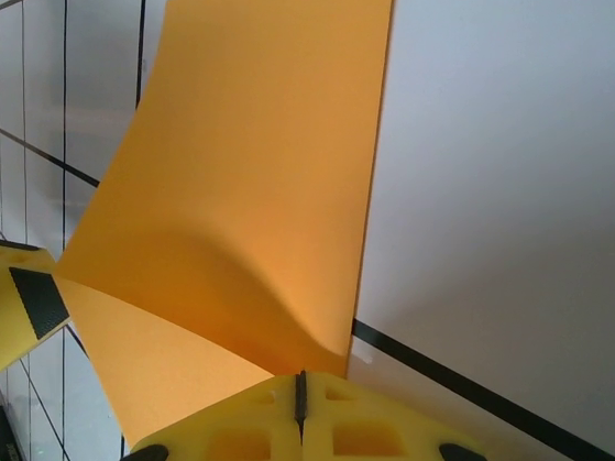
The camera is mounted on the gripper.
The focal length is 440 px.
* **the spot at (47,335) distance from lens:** 16 cm
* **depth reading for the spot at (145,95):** 16 cm
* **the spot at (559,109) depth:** 7 cm
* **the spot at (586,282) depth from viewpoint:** 7 cm
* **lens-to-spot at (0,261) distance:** 16 cm
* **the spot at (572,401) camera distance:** 7 cm
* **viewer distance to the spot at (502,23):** 7 cm
